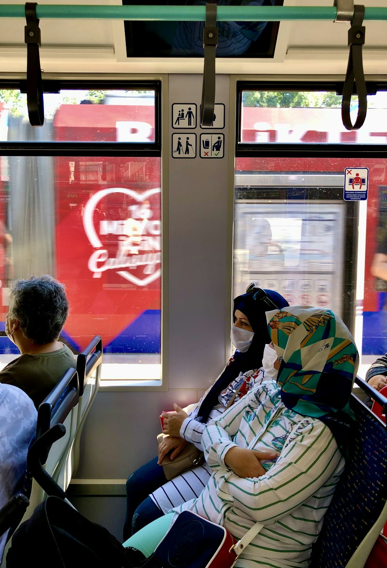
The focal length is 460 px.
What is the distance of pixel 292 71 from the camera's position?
2.62 meters

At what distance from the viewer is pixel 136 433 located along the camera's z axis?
2843 millimetres

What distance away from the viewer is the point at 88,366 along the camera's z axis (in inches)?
87.7

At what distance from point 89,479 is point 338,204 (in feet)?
7.52

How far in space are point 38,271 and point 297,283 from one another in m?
1.63

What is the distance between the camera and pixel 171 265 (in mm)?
2754

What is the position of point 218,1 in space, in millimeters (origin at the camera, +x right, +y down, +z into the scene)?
(117, -1314, 2145)

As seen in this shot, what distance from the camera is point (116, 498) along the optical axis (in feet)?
9.35

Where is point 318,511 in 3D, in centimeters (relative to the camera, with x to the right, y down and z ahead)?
(38, 70, 142)

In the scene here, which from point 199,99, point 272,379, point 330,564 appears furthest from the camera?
point 199,99

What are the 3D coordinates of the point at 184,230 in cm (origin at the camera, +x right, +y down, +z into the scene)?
(-6, -32, 273)

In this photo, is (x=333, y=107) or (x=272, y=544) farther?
(x=333, y=107)

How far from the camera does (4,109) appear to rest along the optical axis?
2.74m

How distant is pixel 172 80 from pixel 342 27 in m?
0.93

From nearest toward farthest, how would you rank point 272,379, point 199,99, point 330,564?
point 330,564
point 272,379
point 199,99

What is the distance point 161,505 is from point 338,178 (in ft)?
6.79

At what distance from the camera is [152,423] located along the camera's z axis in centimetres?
285

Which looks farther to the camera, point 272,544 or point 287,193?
point 287,193

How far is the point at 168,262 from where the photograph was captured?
275cm

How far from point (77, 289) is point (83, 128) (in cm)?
97

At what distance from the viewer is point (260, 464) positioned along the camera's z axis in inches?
57.5

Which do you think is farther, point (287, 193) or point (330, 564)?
point (287, 193)

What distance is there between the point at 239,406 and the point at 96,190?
1663 mm
